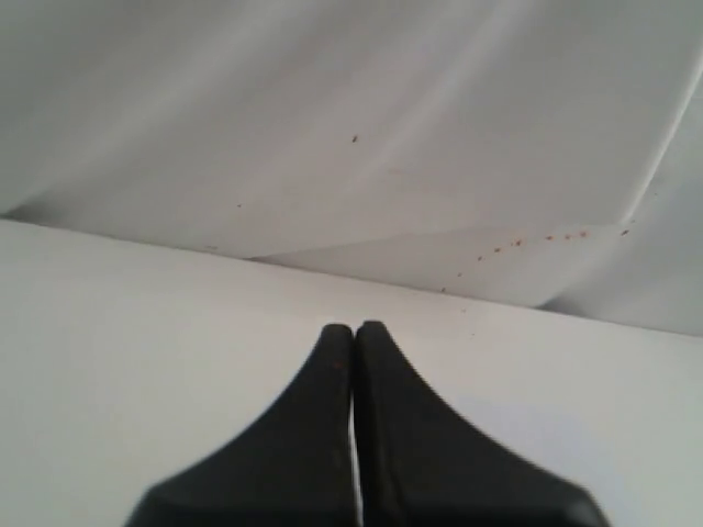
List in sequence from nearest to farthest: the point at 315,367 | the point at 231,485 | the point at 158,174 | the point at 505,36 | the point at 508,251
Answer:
the point at 231,485, the point at 315,367, the point at 505,36, the point at 158,174, the point at 508,251

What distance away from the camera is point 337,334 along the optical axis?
11.0 centimetres

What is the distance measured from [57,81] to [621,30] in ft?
2.00

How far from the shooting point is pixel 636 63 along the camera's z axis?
2.006ft

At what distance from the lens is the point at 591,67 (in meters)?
0.61

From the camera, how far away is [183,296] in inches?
24.06

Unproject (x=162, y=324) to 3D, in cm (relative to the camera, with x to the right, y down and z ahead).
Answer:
(-19.3, 8.8, 56.0)

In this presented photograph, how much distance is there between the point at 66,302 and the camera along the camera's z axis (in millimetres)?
553

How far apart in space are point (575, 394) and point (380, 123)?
396mm

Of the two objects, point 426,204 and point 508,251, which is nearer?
point 426,204

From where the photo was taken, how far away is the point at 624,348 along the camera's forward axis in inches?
31.09

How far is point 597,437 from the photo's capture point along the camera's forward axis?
0.59 metres

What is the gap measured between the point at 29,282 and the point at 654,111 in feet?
2.38

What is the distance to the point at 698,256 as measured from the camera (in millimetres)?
803

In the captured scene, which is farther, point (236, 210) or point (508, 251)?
point (508, 251)

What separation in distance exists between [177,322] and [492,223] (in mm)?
418

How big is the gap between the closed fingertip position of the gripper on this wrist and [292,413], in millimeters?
43

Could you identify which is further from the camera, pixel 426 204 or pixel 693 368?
pixel 693 368

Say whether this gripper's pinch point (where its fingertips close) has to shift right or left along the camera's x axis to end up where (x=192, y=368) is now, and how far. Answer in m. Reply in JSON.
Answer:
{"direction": "left", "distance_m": 0.150}

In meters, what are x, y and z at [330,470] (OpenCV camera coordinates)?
(-0.002, 0.026, 0.061)

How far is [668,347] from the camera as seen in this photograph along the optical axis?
0.83 m

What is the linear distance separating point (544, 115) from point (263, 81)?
0.33 metres

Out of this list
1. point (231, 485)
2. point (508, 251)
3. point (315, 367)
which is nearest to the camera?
point (231, 485)

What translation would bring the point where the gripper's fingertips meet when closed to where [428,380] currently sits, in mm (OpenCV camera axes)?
(86, 123, 476)

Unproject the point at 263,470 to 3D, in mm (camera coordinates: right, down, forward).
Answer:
(-10, 26, 61)

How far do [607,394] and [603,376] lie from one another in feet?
0.14

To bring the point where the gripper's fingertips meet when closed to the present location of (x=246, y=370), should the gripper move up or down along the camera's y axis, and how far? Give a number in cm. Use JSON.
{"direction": "down", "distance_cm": 9.7}
